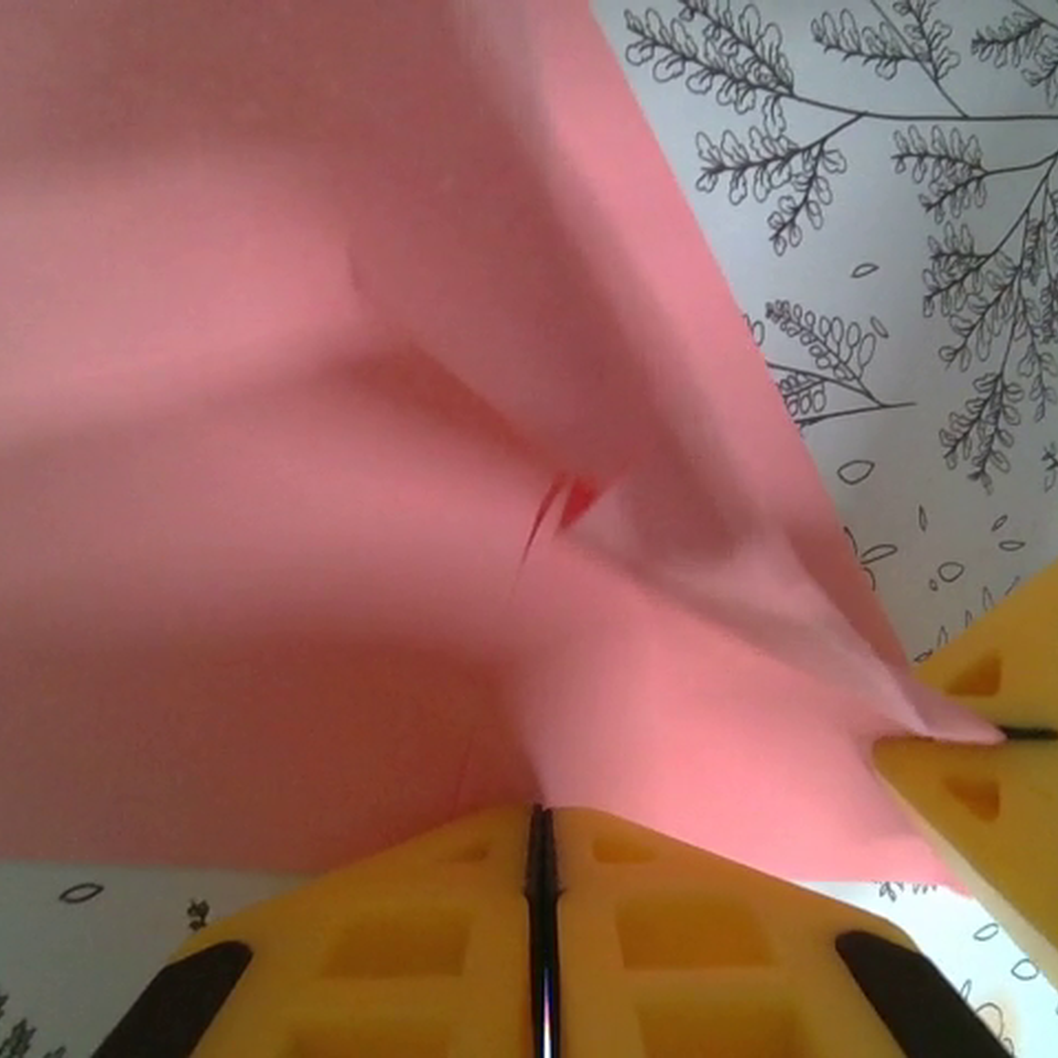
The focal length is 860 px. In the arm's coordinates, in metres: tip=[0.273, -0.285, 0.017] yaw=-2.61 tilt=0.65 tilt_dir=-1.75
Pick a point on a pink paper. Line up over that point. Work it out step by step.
Pink paper: at (232, 318)
Going straight down, the gripper lands at: (534, 839)
Offset right in the picture ≈ -0.032 m
Offset up in the picture ≈ 0.055 m
Picture right, in the arm's axes = (cos(yaw), sin(yaw)) = (cos(-2.61), sin(-2.61)) = (-0.862, -0.507)
Picture up, in the arm's axes = (-sin(yaw), cos(yaw)) = (0.507, -0.862)
Move = offset right × picture right + offset up × picture up = -0.032 × (-0.862, -0.507) + 0.055 × (0.507, -0.862) = (0.055, -0.031) m
New position = tip + move = (0.273, -0.285) + (0.055, -0.031) = (0.328, -0.316) m
Distance to move = √(0.055² + (-0.031)²) = 0.063 m
Lined up to begin with (within 0.02 m)? 0.063 ≥ 0.02, so no
